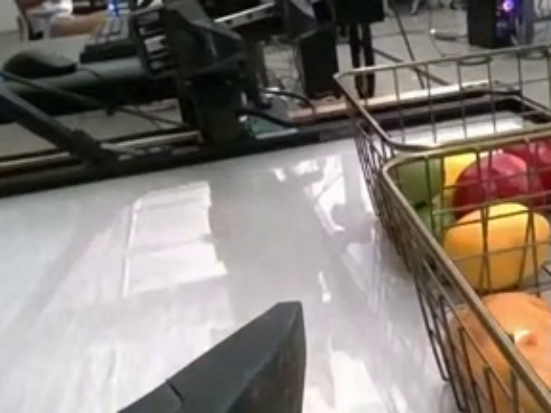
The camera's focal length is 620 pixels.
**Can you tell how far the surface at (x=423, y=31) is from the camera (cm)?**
453

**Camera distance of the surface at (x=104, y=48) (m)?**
1.08

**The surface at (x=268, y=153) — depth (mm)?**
734

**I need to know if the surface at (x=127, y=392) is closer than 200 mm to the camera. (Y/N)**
N

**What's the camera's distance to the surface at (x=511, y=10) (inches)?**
175

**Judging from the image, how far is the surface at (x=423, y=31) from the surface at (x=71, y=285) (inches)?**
174

